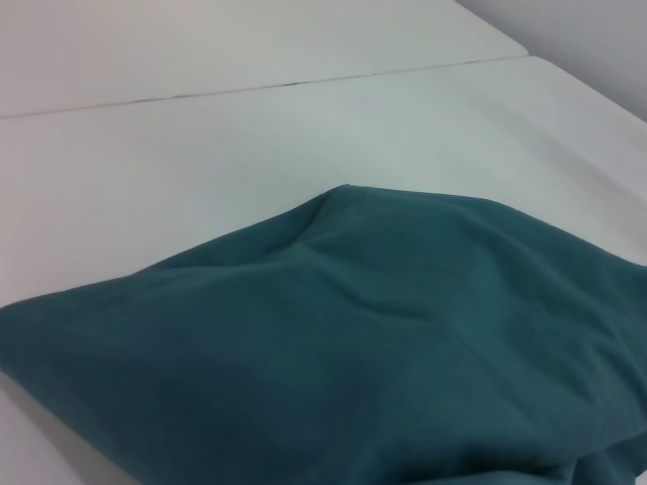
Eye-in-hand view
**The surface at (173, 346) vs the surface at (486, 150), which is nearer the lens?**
The surface at (173, 346).

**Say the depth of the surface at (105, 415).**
Approx. 0.22 metres.

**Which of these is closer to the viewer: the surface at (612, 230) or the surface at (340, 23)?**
The surface at (612, 230).

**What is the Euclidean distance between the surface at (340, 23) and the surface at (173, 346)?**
Approx. 0.51 metres.

